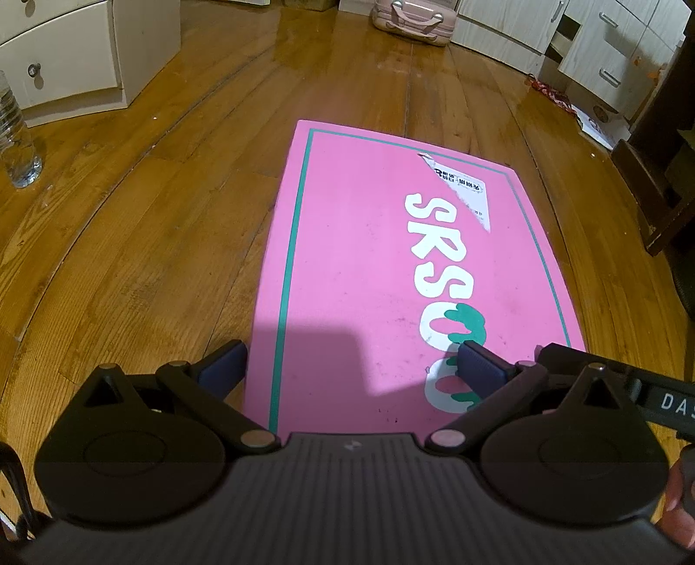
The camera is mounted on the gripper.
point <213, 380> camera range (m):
0.10
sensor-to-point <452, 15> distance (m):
0.79
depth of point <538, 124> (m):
0.66
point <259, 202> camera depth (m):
0.33
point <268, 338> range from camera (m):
0.14
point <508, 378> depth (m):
0.10
